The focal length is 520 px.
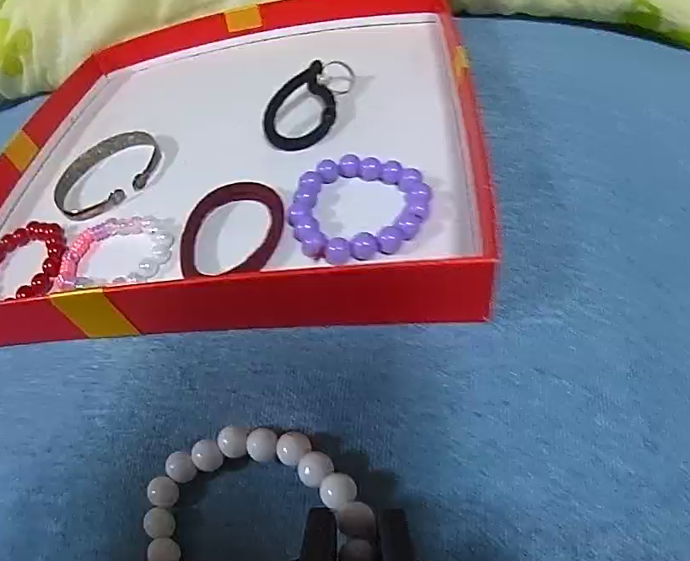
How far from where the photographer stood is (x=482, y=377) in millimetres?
152

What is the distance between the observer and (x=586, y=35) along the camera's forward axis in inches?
12.24

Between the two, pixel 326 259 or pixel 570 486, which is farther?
pixel 326 259

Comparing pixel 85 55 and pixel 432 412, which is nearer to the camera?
pixel 432 412

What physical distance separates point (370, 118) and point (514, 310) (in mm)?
128

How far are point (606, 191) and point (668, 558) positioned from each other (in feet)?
0.498

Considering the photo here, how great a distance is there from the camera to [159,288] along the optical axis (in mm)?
158

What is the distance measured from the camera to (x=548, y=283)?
17.3cm

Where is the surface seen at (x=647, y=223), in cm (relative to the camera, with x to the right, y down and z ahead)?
(12.4, -2.9, 18.9)

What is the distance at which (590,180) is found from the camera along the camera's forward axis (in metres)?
0.208

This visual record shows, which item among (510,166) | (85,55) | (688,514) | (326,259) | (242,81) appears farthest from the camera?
(85,55)

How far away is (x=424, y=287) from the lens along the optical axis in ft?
0.501

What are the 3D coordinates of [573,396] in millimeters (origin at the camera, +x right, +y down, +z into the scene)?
(70, 33, 144)

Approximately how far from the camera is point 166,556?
0.407 ft

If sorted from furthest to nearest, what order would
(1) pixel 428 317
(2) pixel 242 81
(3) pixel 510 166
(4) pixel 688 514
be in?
(2) pixel 242 81 > (3) pixel 510 166 > (1) pixel 428 317 > (4) pixel 688 514

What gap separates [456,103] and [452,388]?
0.509ft

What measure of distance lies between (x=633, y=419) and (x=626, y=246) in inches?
2.97

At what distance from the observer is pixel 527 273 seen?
177 mm

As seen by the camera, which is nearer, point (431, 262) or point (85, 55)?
point (431, 262)

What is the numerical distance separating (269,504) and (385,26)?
30.9 cm

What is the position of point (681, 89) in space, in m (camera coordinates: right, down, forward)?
(0.208, -0.133, 0.263)

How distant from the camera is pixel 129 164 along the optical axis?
10.21 inches
